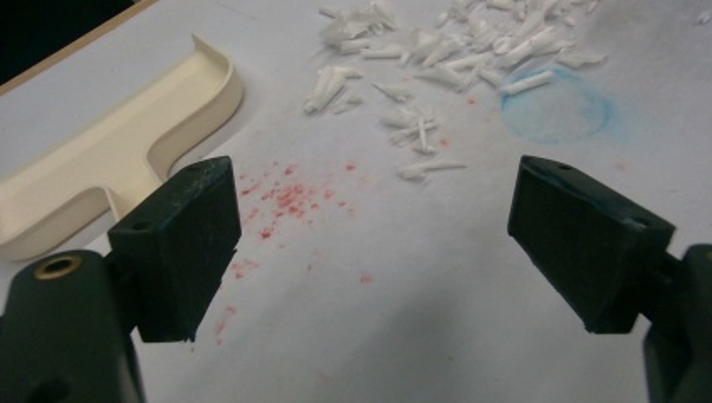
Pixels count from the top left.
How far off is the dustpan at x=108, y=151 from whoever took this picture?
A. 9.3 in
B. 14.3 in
A
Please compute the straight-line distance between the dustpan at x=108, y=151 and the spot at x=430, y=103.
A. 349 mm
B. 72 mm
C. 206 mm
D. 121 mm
C
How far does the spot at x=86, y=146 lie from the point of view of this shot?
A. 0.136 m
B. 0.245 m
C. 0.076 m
B
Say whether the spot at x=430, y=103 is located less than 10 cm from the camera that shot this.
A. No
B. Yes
A
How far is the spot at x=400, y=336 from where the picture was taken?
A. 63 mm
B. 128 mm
B
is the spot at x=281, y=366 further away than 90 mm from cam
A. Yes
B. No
A
